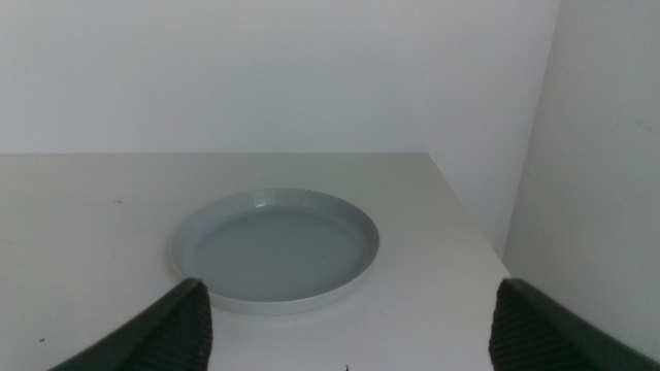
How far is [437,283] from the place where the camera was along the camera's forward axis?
0.394m

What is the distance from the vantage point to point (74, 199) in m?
0.520

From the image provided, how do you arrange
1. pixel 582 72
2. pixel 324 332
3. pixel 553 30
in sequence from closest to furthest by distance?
pixel 324 332
pixel 582 72
pixel 553 30

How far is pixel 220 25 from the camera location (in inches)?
22.16

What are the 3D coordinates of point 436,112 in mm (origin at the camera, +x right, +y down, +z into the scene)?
(155, -102, 634)

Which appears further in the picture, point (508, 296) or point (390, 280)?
point (390, 280)

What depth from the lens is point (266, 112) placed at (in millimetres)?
618

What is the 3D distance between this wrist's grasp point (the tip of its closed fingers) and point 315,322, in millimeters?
243

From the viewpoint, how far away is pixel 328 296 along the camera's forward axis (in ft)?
1.179

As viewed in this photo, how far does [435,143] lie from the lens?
655mm

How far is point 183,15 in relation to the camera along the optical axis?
556 mm

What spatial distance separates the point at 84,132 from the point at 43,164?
0.208 ft

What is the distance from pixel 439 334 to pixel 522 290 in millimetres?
253

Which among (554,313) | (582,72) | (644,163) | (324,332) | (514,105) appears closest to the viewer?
(554,313)

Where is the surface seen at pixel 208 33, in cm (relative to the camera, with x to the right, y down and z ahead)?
(-13.8, -18.7, 56.7)

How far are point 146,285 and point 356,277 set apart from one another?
173 millimetres

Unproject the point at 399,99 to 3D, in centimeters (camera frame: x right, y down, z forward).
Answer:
(10.2, -11.8, 62.1)

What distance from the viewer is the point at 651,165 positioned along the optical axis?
429 mm

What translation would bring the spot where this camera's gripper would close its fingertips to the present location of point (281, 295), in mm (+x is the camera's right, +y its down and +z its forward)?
(-41, 55, 258)

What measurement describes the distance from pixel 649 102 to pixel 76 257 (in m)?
0.543

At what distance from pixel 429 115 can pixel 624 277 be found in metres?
0.297

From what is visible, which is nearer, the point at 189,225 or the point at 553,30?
the point at 189,225

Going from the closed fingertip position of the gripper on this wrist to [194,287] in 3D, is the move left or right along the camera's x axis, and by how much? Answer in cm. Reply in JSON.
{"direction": "left", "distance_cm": 3.7}

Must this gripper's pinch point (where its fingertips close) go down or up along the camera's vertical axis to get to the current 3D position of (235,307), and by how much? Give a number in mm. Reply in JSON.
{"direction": "down", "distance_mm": 59}

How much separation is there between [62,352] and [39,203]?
9.79 inches

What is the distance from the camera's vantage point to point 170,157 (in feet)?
2.068

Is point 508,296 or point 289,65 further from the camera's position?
point 289,65
